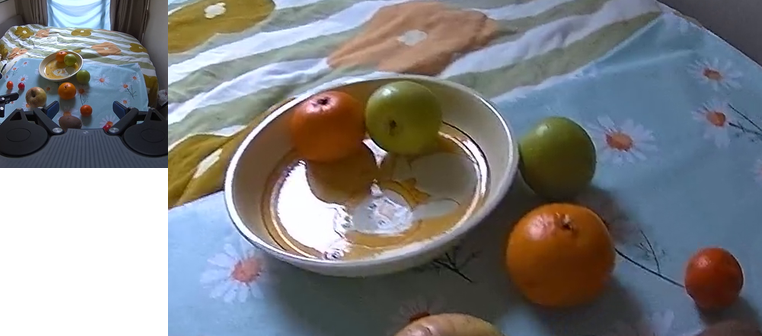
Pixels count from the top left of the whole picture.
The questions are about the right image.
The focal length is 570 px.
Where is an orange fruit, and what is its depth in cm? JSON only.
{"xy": [326, 126], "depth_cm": 40.2}
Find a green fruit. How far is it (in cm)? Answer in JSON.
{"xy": [405, 116], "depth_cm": 39.2}
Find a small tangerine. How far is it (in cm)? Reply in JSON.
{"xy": [713, 278], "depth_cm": 28.1}
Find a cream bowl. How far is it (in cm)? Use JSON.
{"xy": [252, 214], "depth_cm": 38.1}
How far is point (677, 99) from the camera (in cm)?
43.9
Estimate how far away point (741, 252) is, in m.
0.319
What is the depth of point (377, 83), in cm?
45.2
